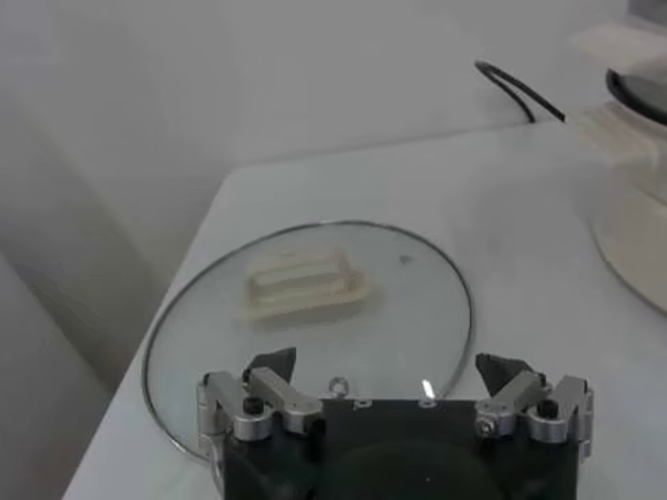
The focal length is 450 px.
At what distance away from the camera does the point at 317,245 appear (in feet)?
1.556

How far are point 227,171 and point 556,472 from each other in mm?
636

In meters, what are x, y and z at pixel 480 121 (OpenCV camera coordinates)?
(0.215, -0.187, 0.638)

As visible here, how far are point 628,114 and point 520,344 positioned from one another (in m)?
0.182

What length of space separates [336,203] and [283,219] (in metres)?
0.067

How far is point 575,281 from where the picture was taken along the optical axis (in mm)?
374

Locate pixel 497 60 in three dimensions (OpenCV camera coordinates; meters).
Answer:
(0.222, -0.255, 0.586)

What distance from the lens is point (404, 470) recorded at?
127 millimetres

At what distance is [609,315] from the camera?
339 mm

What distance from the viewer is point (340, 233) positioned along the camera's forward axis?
0.484 meters

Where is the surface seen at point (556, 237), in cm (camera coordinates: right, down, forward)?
(22.0, -1.3, 42.6)

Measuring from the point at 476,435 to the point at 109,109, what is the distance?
65.9 cm

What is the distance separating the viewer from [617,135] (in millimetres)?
297

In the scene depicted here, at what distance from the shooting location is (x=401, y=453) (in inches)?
5.30

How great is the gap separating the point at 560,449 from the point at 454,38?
55.6 centimetres

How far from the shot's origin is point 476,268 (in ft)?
1.349

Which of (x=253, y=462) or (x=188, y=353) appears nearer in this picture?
(x=253, y=462)

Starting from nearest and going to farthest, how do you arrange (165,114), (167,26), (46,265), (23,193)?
(167,26), (165,114), (23,193), (46,265)

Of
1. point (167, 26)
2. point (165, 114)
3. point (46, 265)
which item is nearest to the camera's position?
point (167, 26)

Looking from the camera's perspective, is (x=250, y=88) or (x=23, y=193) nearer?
(x=250, y=88)

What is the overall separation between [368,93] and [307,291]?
359mm

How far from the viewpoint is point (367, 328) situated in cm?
36.9

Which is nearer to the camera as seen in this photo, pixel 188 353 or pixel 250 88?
pixel 188 353
